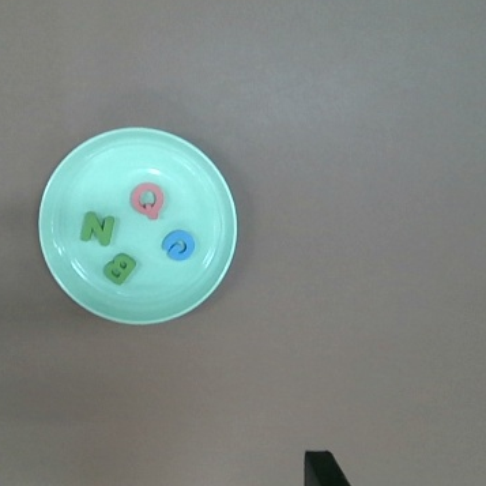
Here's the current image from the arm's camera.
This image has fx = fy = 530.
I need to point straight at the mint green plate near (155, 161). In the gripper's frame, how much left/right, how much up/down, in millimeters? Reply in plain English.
The in-plane displacement from the gripper axis to the mint green plate near (155, 161) amounts to 14 mm to the left and 126 mm up.
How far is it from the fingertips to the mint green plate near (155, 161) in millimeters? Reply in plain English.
The straight-line distance between the gripper tips and the mint green plate near (155, 161) is 407 mm.
